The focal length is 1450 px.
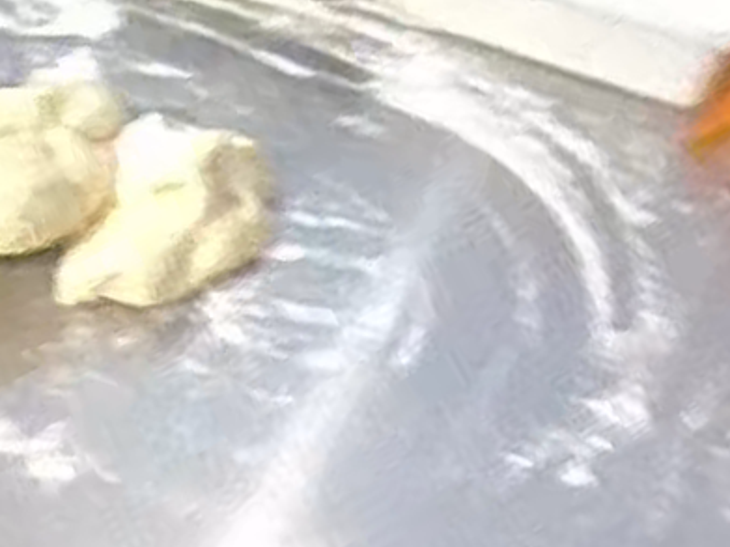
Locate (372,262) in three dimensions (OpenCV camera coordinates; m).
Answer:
(0.004, -0.008, 1.075)

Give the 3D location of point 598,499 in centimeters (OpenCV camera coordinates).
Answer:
(14.3, 14.0, 94.0)

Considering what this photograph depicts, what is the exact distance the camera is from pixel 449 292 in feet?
3.45

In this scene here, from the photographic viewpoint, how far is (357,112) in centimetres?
117.8

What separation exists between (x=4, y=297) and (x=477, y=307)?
0.34m

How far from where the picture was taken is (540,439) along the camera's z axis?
0.97 m

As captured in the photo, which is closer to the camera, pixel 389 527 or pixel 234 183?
pixel 389 527

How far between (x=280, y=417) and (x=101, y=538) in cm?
14.6

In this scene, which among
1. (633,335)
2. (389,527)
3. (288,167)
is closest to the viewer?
(389,527)

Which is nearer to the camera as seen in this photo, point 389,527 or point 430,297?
point 389,527

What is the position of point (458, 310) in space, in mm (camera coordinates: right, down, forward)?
(64, 26, 1043)

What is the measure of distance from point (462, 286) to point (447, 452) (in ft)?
0.48

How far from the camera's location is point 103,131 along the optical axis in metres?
1.05

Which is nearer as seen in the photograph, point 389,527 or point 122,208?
point 389,527

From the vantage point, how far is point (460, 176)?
1.13m

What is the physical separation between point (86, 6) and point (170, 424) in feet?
1.52

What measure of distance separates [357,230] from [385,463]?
210mm

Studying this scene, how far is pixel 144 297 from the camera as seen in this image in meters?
1.02

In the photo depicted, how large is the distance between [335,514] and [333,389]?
0.306ft

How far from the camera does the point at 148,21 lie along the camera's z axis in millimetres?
1216

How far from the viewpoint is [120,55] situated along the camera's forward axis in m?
1.19

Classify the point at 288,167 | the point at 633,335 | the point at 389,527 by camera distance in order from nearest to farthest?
1. the point at 389,527
2. the point at 633,335
3. the point at 288,167

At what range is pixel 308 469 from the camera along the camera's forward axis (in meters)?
0.95
